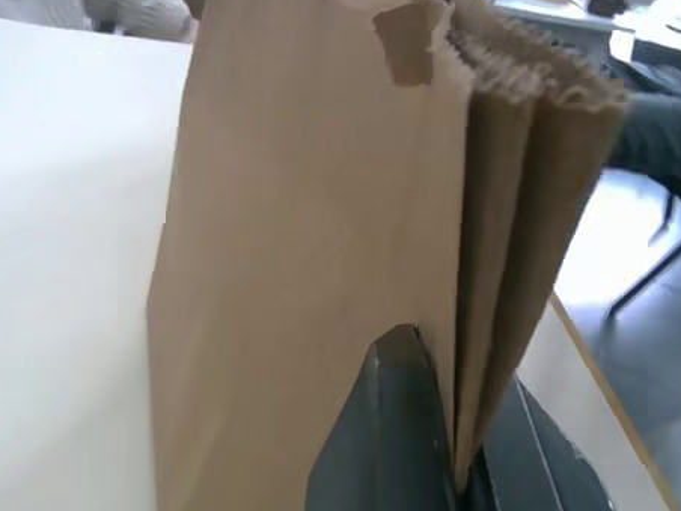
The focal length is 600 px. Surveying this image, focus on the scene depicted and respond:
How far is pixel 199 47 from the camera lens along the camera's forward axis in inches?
8.93

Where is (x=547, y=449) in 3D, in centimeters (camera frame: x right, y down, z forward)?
(2.3, 2.2, 6.4)

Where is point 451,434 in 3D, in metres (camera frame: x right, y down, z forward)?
(0.013, 0.020, 0.065)

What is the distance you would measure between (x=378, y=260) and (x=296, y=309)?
2.9 cm

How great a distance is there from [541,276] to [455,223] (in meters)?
0.011

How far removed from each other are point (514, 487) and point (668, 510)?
204mm

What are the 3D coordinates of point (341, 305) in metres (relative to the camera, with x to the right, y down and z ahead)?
(0.000, 0.009, 0.105)

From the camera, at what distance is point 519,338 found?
0.210ft

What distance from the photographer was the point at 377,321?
9.4 centimetres

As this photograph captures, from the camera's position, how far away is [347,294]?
0.103 metres

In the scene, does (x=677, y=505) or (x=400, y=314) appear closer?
(x=400, y=314)

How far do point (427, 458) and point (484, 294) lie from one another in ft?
0.061

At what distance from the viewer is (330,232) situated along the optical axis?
11.2 cm

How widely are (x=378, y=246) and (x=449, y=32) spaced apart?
34 mm

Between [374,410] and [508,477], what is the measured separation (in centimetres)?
1.6

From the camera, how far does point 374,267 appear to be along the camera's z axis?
98 mm

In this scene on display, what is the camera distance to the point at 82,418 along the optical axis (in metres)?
0.211

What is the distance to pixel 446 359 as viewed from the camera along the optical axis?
2.73 inches

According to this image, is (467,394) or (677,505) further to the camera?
(677,505)

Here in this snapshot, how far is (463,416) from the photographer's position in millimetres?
66
